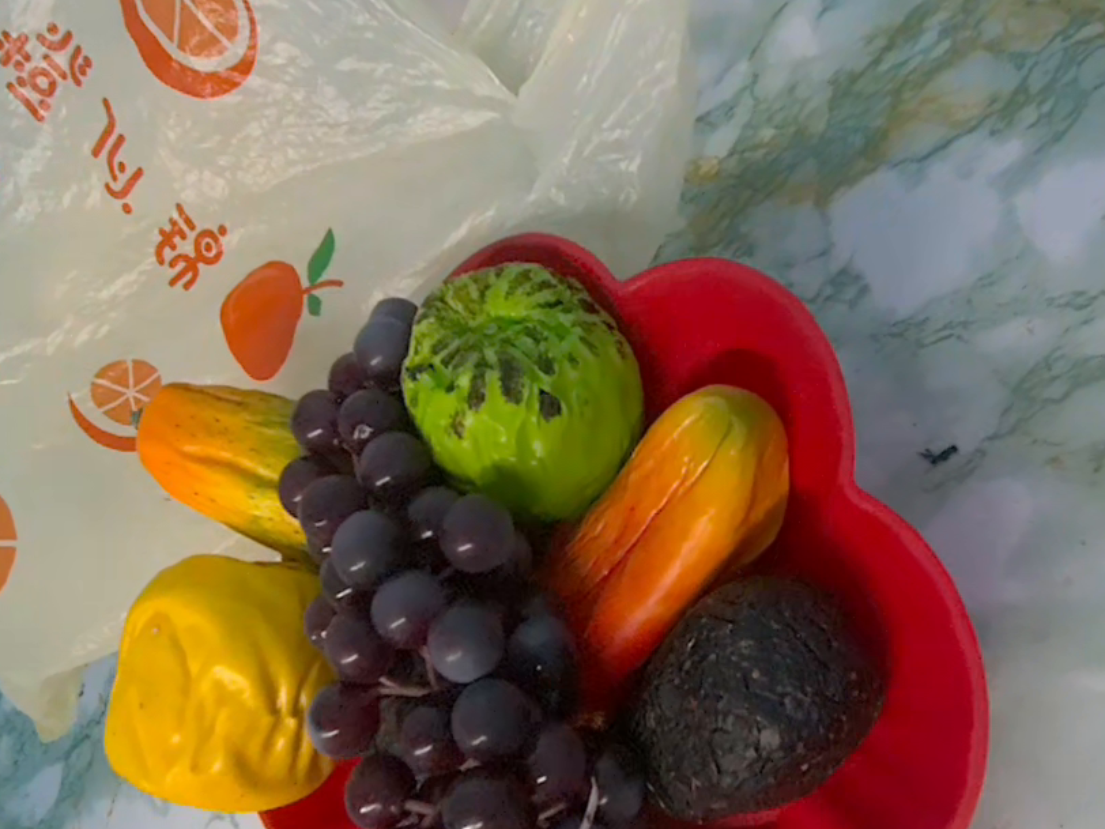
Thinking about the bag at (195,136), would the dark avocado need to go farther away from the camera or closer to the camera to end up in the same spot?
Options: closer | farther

farther

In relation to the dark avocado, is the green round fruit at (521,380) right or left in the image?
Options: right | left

left

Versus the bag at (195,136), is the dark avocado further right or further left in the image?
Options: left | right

right

